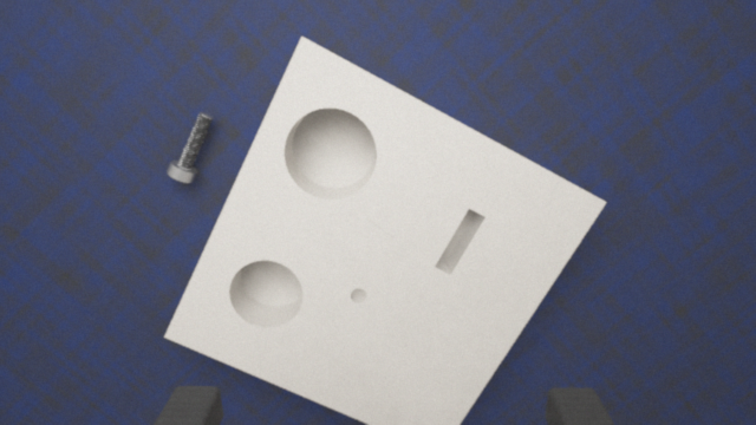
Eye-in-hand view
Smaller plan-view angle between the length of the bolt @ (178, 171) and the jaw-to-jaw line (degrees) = 62
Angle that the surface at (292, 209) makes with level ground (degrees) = 0
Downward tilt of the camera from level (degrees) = 75
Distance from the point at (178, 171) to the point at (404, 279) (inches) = 4
